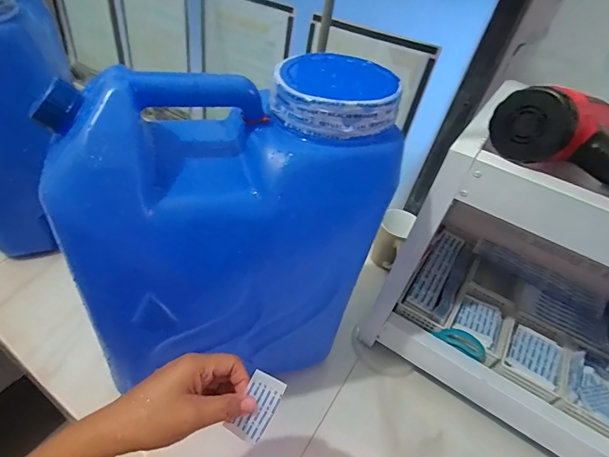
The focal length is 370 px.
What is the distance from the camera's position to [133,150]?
0.887ft

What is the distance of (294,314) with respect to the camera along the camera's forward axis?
42.2 cm

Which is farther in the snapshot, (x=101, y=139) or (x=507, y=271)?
(x=507, y=271)

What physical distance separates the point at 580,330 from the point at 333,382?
14.87 inches

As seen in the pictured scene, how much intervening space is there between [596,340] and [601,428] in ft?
0.453

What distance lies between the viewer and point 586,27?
0.554 meters

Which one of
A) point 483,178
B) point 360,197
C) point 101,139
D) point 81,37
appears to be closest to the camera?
point 101,139

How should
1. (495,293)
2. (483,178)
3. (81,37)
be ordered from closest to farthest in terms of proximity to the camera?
(483,178) < (495,293) < (81,37)

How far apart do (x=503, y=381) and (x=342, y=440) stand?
9.26 inches

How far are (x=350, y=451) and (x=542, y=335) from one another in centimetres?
32.8

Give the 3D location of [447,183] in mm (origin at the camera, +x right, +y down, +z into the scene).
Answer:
(151, -48, 416)

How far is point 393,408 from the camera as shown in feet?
1.830

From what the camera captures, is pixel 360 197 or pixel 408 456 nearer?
pixel 360 197

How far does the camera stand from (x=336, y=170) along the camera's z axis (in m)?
0.330

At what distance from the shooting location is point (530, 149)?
1.252ft

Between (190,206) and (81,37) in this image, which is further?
(81,37)

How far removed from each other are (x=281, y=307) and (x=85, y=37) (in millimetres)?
1223

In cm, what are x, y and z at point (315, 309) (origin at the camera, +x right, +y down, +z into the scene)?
(1.1, 9.5, 43.9)

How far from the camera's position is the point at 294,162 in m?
0.312

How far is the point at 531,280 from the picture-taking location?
0.652 m

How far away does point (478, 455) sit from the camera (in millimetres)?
533

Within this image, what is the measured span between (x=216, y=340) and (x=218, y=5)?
0.690m

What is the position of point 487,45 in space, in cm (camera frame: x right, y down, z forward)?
(25.6, -25.9, 55.8)
